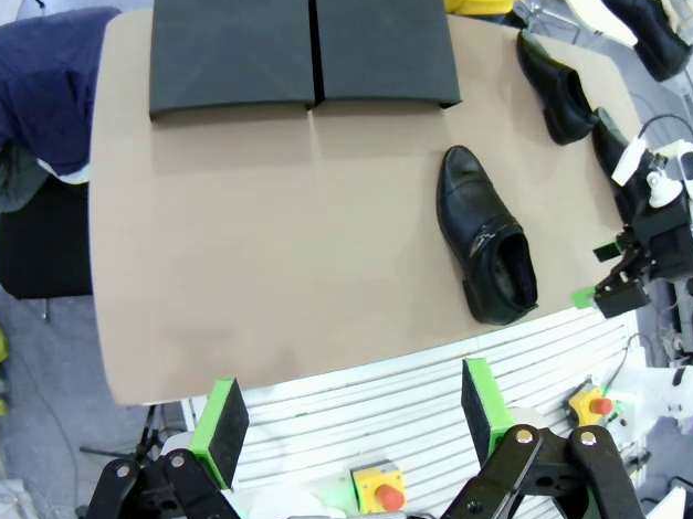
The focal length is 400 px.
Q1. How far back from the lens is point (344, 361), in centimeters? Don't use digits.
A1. fifty-one centimetres

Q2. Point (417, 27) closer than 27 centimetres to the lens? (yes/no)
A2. no

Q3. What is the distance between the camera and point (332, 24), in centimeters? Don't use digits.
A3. forty-nine centimetres

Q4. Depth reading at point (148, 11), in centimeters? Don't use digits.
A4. fifty-one centimetres

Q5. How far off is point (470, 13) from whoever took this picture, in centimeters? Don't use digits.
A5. seventy-four centimetres

